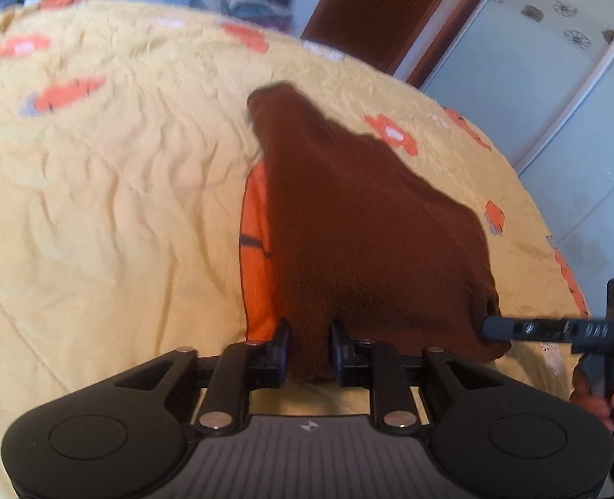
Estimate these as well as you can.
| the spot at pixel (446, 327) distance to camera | 8 inches |
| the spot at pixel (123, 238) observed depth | 7 inches |
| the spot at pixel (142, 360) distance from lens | 5 inches |
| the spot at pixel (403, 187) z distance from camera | 11 inches |
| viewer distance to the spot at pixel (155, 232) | 7 inches |
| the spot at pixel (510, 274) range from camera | 14 inches |
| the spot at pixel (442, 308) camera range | 8 inches |
